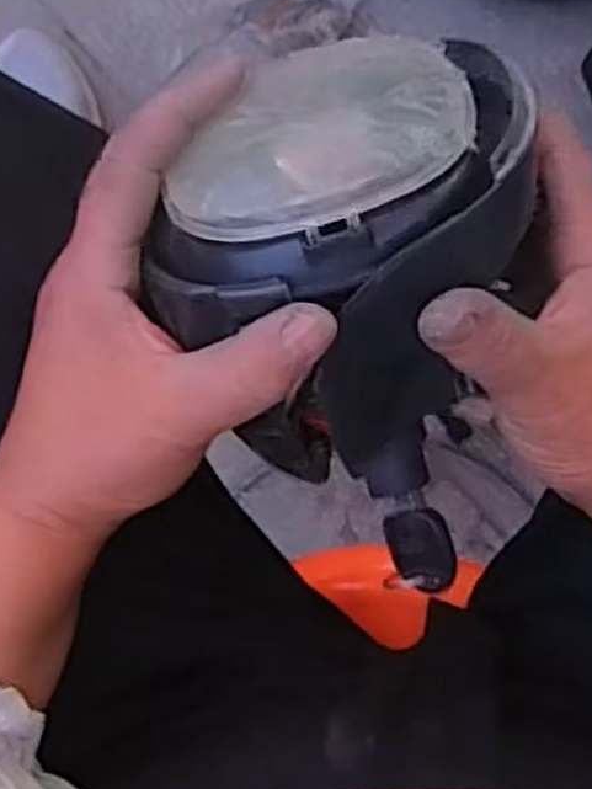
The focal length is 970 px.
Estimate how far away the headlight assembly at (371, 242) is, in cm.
30.9
